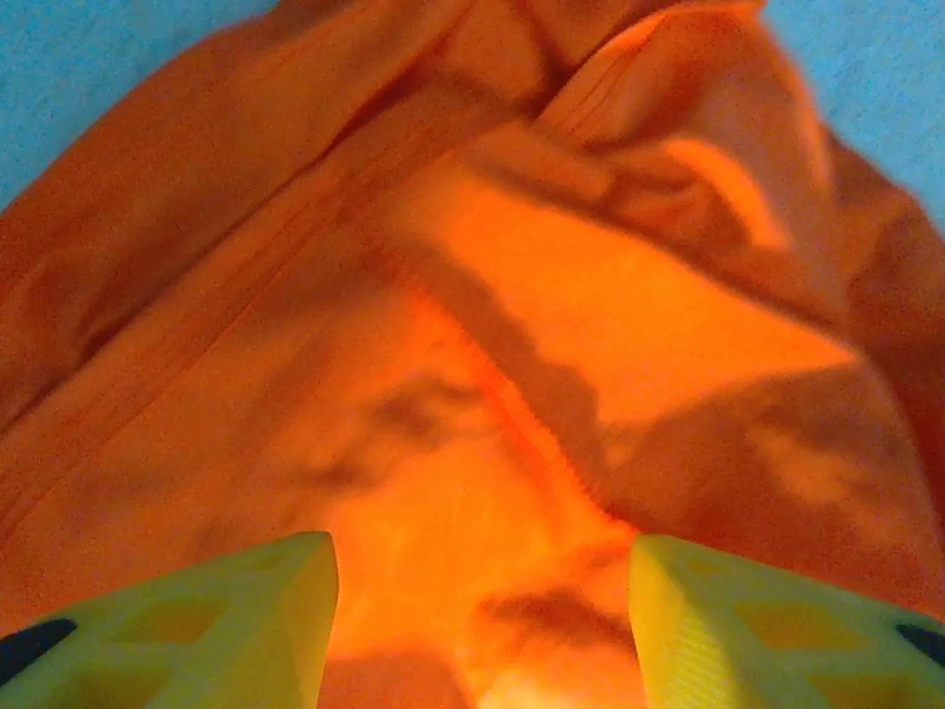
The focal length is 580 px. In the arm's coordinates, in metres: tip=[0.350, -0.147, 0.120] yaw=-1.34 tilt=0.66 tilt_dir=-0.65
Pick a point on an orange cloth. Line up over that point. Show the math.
Orange cloth: pixel (480, 288)
Going straight down, the gripper lands at: (317, 441)
Error right in the picture ≈ 0.051 m
Error up in the picture ≈ 0.049 m
Picture right, in the arm's axes = (cos(yaw), sin(yaw)) = (cos(-1.34), sin(-1.34)) = (0.229, -0.973)
Picture up, in the arm's axes = (-sin(yaw), cos(yaw)) = (0.973, 0.229)
Move = error right × picture right + error up × picture up = 0.051 × (0.229, -0.973) + 0.049 × (0.973, 0.229) = (0.059, -0.038) m
Goal = tip + move = (0.350, -0.147) + (0.059, -0.038) = (0.409, -0.185) m
Distance to move = √(0.059² + (-0.038)²) = 0.070 m
Lined up before the move (within 0.02 m)? 0.070 ≥ 0.02, so no
